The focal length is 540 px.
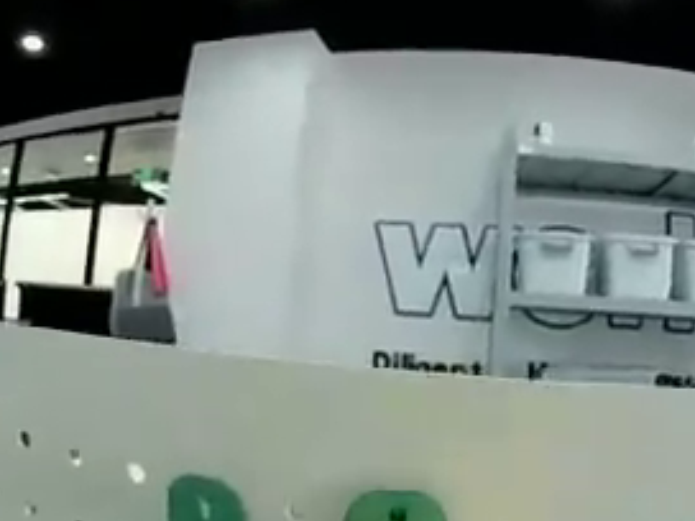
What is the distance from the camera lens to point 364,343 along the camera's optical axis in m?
2.575

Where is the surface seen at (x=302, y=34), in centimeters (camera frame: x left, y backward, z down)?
(24.4, -261.0, -116.5)

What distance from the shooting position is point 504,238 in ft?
6.010

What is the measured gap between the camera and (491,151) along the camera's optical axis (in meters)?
2.551

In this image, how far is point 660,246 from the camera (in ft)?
5.767

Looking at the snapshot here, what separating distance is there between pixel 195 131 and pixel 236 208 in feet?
1.657

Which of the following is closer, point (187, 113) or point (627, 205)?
point (627, 205)

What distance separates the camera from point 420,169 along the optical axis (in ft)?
8.608

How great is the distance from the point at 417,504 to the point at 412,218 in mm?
2513

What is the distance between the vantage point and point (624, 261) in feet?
5.915

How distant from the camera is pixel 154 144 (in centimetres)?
361.5

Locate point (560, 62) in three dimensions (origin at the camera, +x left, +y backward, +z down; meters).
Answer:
(-1.084, -2.534, -1.055)

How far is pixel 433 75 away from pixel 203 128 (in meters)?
1.209

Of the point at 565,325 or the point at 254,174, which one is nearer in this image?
the point at 565,325

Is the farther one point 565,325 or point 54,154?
point 54,154

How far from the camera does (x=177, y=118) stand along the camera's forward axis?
11.800 ft

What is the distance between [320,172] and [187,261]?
0.802 m

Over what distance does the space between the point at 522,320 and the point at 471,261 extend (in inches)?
14.48

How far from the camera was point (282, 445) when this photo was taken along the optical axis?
0.130 m

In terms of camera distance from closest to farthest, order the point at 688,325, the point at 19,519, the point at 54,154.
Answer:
the point at 19,519 < the point at 688,325 < the point at 54,154

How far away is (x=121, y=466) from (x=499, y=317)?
1.816 metres

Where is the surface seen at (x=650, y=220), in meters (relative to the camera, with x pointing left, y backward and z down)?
(-1.445, -2.309, -0.215)

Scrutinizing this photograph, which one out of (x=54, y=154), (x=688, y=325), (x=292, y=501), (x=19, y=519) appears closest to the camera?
(x=292, y=501)
